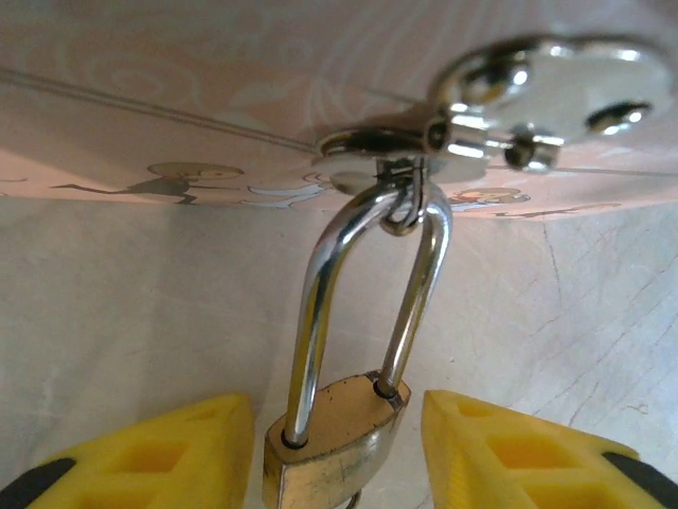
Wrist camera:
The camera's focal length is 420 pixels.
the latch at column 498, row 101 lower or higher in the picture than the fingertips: higher
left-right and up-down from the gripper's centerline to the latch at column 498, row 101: 1.4 cm to the right / 6.9 cm up
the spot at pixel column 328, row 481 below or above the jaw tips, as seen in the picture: below
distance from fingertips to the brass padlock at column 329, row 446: 2.1 cm
